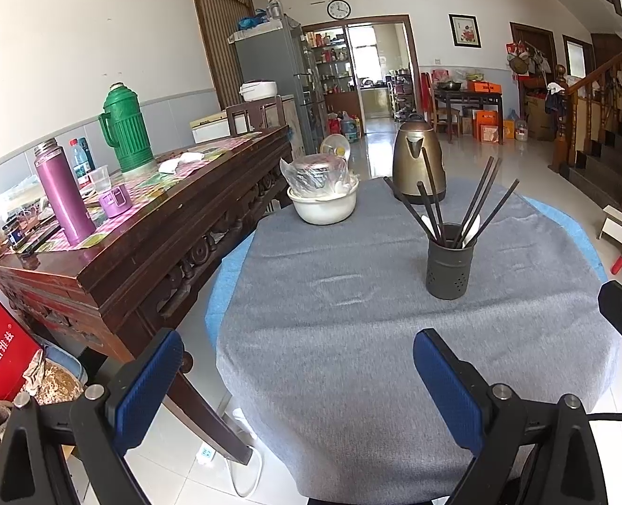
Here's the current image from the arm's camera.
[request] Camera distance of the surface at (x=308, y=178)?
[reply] about 660 millimeters
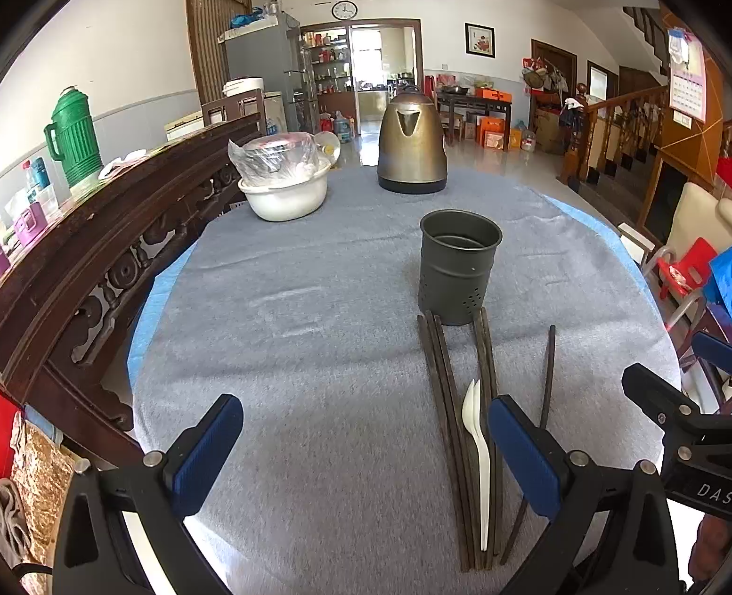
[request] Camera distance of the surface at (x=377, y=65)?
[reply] about 3593 millimeters
